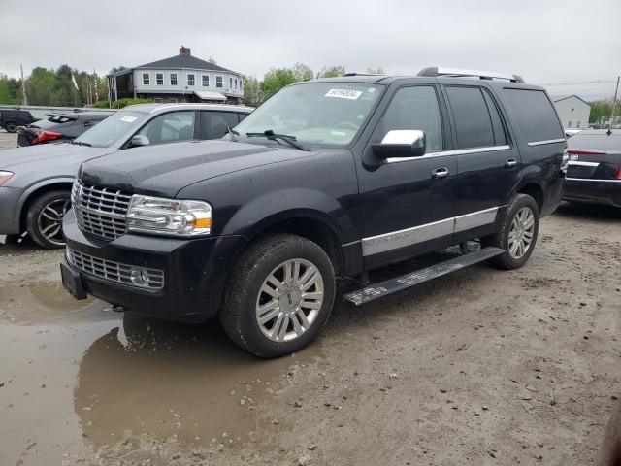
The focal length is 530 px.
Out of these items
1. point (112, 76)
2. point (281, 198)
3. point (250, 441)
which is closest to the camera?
point (250, 441)

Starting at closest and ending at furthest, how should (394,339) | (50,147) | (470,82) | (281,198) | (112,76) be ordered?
(281,198)
(394,339)
(470,82)
(50,147)
(112,76)

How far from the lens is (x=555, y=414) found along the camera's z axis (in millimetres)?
3107

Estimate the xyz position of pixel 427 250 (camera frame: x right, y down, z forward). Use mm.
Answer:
(1032, 158, 4652)

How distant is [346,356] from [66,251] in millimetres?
2209

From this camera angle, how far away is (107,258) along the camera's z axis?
336 cm

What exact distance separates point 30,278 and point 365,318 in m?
3.39

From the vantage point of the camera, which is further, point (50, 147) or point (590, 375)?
point (50, 147)

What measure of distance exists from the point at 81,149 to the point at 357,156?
4.24m

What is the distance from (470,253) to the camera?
5.29 metres

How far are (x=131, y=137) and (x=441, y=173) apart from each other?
12.8 feet

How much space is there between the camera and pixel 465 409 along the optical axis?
10.3 ft

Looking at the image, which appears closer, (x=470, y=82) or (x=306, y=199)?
(x=306, y=199)

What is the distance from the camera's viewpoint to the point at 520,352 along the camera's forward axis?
12.8ft

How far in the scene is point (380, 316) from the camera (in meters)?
4.56

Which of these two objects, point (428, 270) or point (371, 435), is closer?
point (371, 435)

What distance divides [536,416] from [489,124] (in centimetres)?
308

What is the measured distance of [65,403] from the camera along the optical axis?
10.3 ft

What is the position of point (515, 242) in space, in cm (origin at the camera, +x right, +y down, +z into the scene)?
(225, 10, 579)

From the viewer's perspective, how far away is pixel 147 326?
4.23 m

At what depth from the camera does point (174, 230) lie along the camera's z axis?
3.16 meters

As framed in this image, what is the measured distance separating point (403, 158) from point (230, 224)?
1.69 metres

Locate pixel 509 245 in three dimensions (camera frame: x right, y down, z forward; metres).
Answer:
(2.16, 0.13, 5.70)
